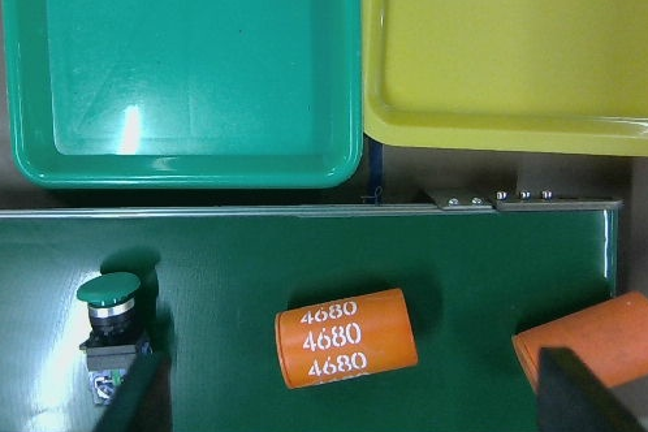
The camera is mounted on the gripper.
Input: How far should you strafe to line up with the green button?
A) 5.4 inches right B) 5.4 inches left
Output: B
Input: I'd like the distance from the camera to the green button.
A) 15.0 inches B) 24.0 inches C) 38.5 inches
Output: A
